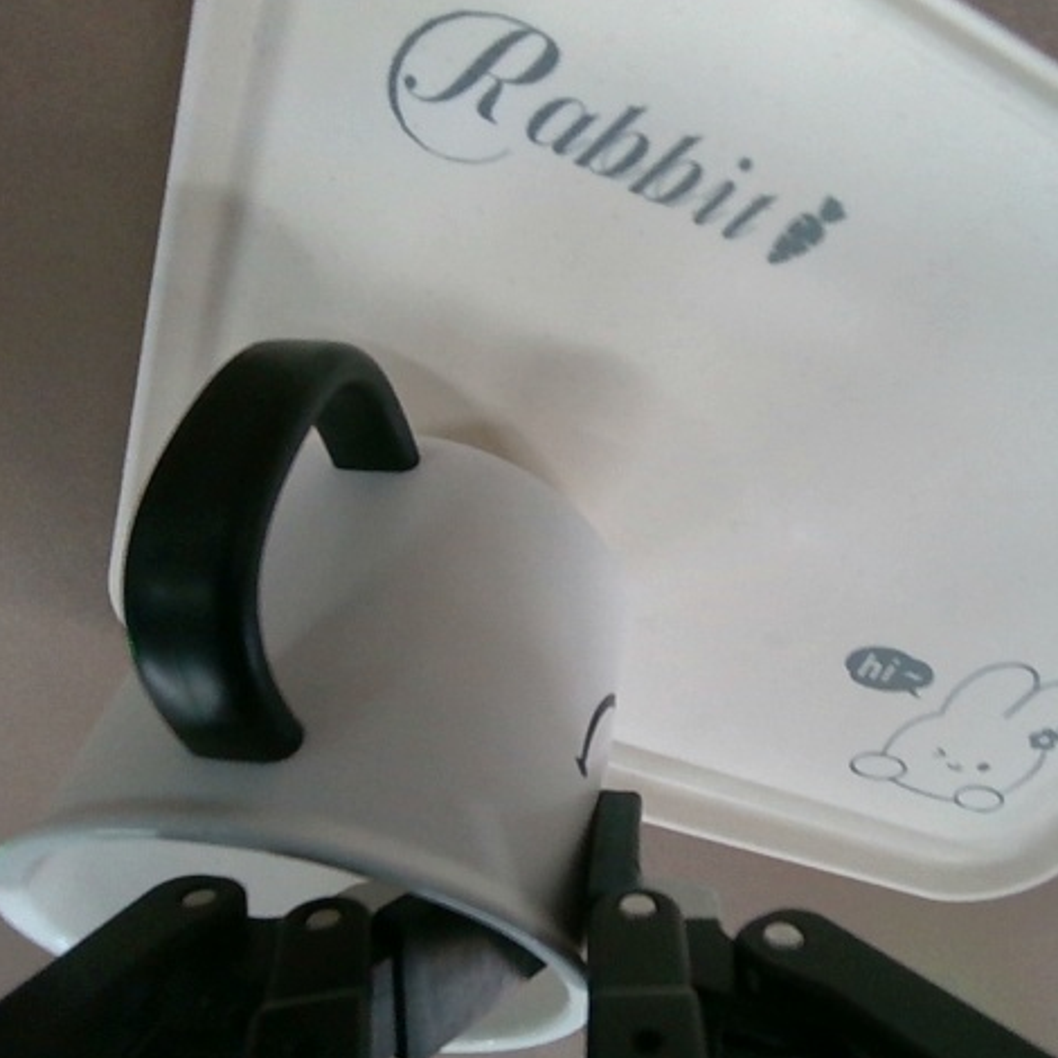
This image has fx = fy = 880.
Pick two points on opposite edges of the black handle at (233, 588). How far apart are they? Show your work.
Real size ~ 5.1 cm
Edge pixels: (175, 730), (335, 346)
Apparent size = sqrt((335 - 175)**2 + (730 - 346)**2) = 416 px
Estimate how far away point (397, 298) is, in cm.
18.0
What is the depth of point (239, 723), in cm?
9.8
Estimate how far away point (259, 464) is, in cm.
9.6
